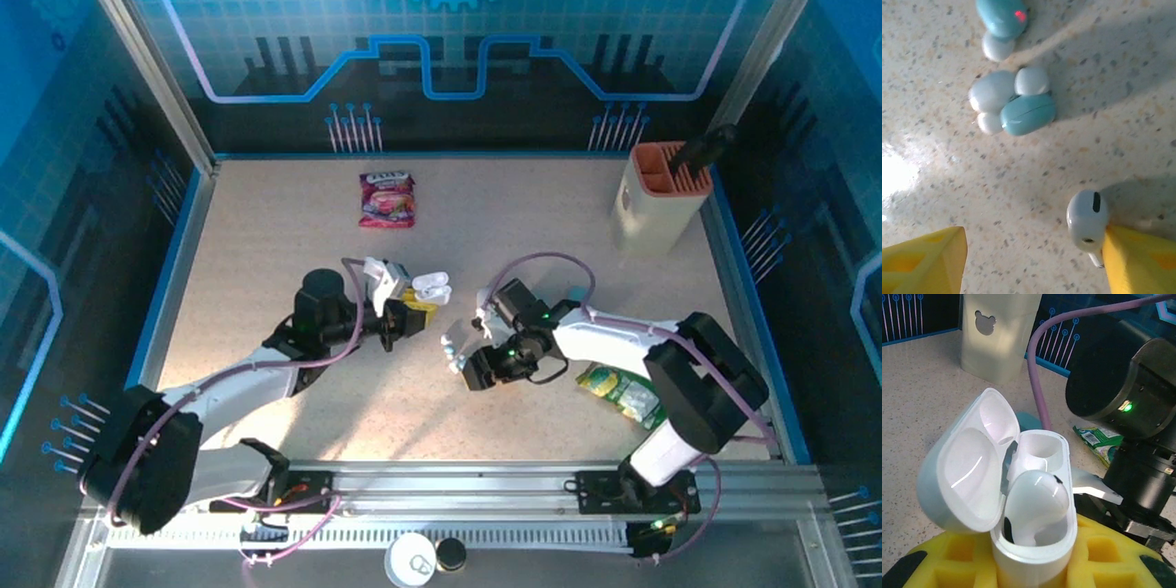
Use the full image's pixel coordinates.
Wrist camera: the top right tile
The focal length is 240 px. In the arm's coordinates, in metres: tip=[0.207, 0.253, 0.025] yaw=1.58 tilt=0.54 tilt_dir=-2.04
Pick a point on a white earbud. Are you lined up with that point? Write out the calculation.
White earbud: at (1086, 223)
Where the gripper would land: (1051, 219)
Offset right in the picture ≈ 0.019 m
Offset up in the picture ≈ 0.010 m
Picture right, in the arm's axes = (cos(yaw), sin(yaw)) = (cos(1.58), sin(1.58)) = (-0.009, 1.000)
Picture up, in the arm's axes = (-sin(yaw), cos(yaw)) = (-1.000, -0.009)
Move = offset right * picture right + offset up * picture up = 0.019 * (-0.009, 1.000) + 0.010 * (-1.000, -0.009) = (-0.010, 0.019) m
New position = tip + move = (0.207, 0.253) + (-0.010, 0.019) = (0.197, 0.272) m
Length of the move = sqrt((-0.010)^2 + 0.019^2) = 0.021 m
Lined up (within 0.02 m)? 0.021 >= 0.02, so no
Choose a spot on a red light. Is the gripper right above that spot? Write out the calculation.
Red light: at (1020, 15)
Where the gripper would land: (1051, 219)
Offset right in the picture ≈ -0.007 m
Offset up in the picture ≈ 0.082 m
Picture right, in the arm's axes = (cos(yaw), sin(yaw)) = (cos(1.58), sin(1.58)) = (-0.009, 1.000)
Picture up, in the arm's axes = (-sin(yaw), cos(yaw)) = (-1.000, -0.009)
Move = offset right * picture right + offset up * picture up = -0.007 * (-0.009, 1.000) + 0.082 * (-1.000, -0.009) = (-0.082, -0.008) m
New position = tip + move = (0.207, 0.253) + (-0.082, -0.008) = (0.125, 0.245) m
Length of the move = sqrt((-0.082)^2 + (-0.008)^2) = 0.082 m
Lined up (within 0.02 m)? 0.082 >= 0.02, so no
